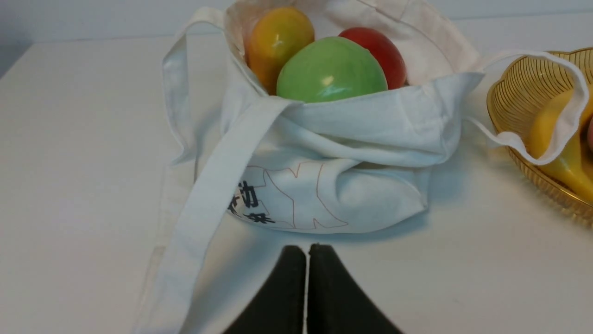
The direct distance between the surface at (520, 130) and the surface at (468, 305) works out to 16.8 cm.
From the lens, the surface at (488, 152) is about 35.3 cm away.
Measured from the camera, the surface at (384, 272) is 26.8 cm away.
